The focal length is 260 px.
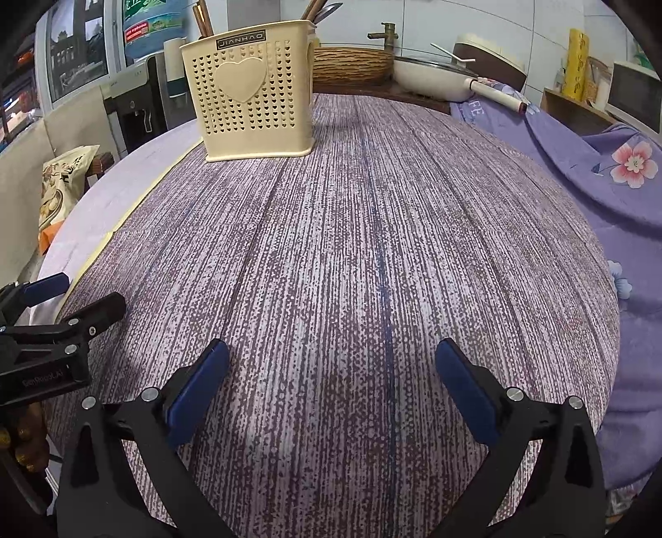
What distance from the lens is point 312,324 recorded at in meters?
0.126

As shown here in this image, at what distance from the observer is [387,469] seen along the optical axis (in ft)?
0.254

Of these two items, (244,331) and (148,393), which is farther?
(244,331)

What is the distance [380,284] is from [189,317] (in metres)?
0.111

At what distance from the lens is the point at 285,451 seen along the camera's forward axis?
0.274 feet

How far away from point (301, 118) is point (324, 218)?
132 millimetres

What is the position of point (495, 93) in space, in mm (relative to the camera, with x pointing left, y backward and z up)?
(-448, -463, 474)

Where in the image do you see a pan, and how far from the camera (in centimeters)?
(430, 74), 52.8 centimeters

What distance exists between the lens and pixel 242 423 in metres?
0.091

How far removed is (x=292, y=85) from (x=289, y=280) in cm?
19.4

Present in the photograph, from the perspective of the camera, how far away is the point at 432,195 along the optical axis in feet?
0.687

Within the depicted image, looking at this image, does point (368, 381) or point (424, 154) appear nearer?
point (368, 381)

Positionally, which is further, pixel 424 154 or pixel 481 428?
pixel 424 154

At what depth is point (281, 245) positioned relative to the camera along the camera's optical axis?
166 millimetres

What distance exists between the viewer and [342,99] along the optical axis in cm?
49.6

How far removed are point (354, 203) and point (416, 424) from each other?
0.527 feet

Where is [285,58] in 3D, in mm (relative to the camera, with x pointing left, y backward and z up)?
(42, -178, 198)

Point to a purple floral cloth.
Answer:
[621,174]

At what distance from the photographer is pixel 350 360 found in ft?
0.371
